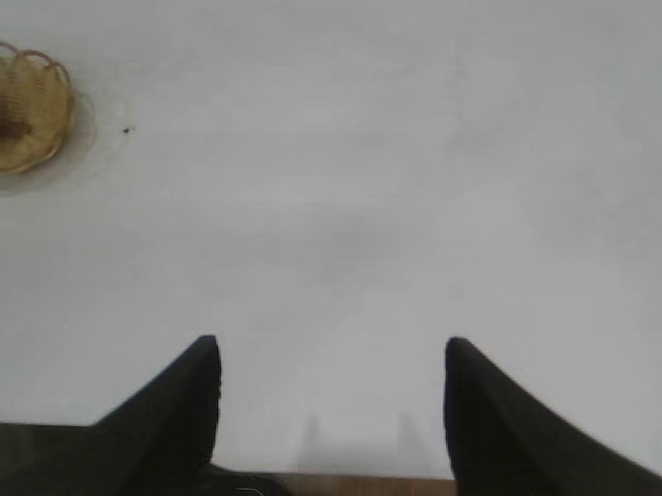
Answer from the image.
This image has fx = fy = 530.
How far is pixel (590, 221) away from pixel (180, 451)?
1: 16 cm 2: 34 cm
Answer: 2
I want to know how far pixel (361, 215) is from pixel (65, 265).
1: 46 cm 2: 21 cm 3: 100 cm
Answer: 2
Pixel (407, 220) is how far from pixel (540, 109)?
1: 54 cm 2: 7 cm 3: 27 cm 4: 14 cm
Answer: 4
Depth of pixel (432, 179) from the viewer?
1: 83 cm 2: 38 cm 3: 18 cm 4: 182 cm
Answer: 2
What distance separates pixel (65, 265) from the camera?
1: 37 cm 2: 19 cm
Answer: 1
